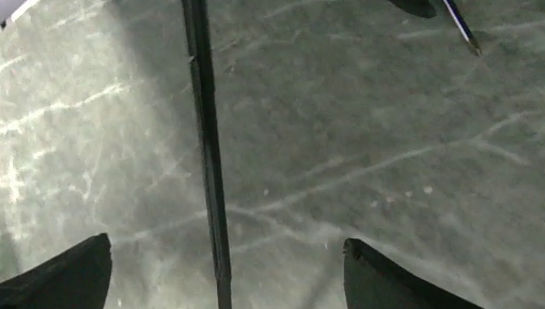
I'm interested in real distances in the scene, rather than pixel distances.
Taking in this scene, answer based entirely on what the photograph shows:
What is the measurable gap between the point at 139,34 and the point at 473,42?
26.2cm

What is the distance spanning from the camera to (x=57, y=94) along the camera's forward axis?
413 mm

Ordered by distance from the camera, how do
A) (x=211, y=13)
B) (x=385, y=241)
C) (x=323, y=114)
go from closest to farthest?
(x=385, y=241), (x=323, y=114), (x=211, y=13)

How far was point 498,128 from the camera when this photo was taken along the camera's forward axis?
10.04 inches

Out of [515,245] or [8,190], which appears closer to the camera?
[515,245]

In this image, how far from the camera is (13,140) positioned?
1.361 ft

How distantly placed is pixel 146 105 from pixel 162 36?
0.063 m

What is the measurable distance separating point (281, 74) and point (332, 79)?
38 mm

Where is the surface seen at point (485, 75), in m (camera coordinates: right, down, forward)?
(0.118, -0.043, 0.269)

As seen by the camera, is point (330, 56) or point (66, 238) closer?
point (330, 56)

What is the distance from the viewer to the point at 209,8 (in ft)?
1.234

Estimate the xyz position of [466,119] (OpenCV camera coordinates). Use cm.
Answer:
(10.6, -1.9, 26.3)

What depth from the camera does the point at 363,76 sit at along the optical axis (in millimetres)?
298

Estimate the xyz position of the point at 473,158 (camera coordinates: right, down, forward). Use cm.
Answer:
(10.6, 0.3, 25.3)

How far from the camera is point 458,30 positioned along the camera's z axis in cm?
28.5

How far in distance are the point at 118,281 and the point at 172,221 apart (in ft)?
0.188

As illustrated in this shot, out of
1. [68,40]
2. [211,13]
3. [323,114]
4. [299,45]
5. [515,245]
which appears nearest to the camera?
[515,245]

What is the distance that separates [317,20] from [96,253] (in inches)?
9.70

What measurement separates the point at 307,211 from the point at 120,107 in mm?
188

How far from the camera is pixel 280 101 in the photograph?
31.6cm

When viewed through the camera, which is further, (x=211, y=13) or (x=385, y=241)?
(x=211, y=13)

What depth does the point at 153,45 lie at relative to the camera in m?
0.386

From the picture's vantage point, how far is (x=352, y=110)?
29.2 centimetres
